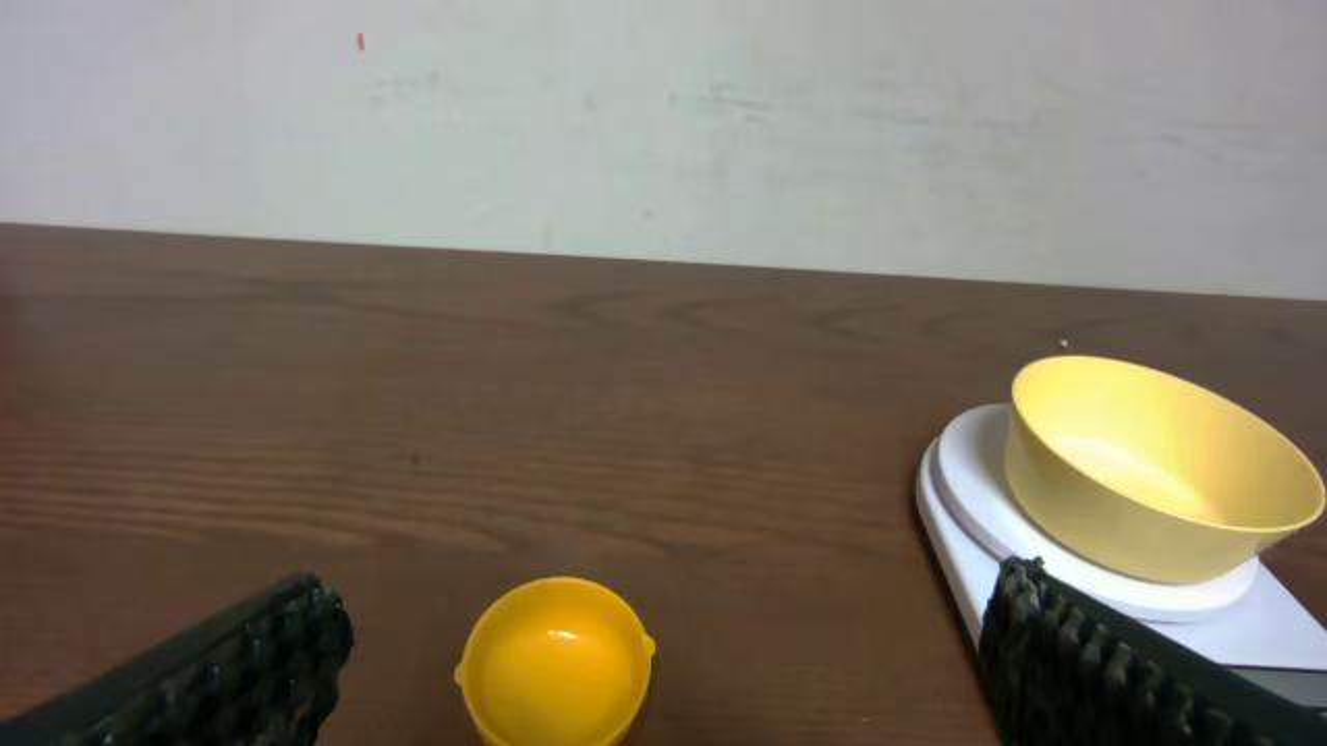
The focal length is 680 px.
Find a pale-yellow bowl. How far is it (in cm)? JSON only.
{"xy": [1162, 467], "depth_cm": 33.0}
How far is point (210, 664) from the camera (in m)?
0.070
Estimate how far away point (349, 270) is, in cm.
55.0
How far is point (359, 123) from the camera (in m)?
0.544
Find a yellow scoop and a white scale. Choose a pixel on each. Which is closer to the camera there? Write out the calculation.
Yellow scoop: pixel (554, 662), depth: about 25.4 cm
White scale: pixel (958, 498), depth: about 31.7 cm
Comparison: 25.4 < 31.7
Answer: yellow scoop
